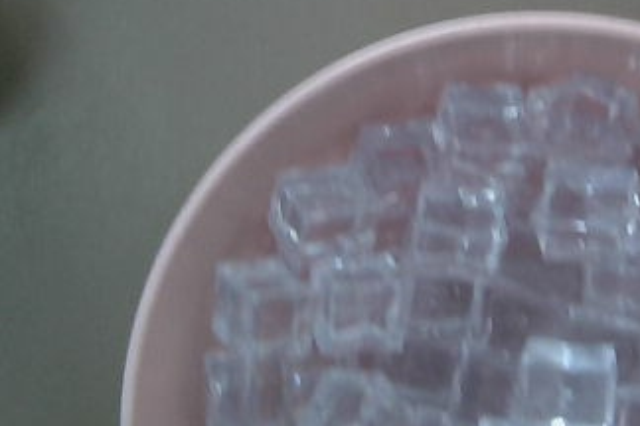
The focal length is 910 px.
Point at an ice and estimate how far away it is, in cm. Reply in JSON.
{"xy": [565, 389], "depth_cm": 24.4}
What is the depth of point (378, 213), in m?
0.247
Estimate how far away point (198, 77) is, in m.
0.336
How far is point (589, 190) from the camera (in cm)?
24.3
